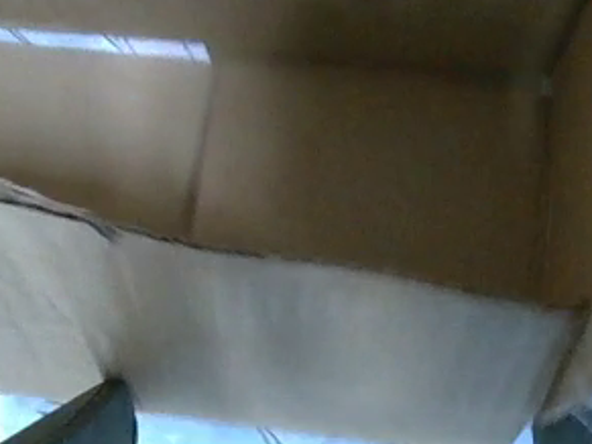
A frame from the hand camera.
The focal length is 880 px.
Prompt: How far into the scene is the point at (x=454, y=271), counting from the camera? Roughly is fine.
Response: 0.15 m

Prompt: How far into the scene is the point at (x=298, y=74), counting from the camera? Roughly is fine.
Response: 0.15 m

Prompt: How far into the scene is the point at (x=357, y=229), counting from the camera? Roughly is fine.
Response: 0.15 m

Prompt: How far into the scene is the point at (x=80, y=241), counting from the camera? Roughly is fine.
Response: 0.12 m

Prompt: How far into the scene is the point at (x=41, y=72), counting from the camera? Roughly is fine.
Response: 0.16 m

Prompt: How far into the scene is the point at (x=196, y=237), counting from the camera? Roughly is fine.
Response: 0.15 m

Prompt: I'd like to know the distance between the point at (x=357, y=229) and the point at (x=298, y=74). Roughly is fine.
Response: 0.03 m

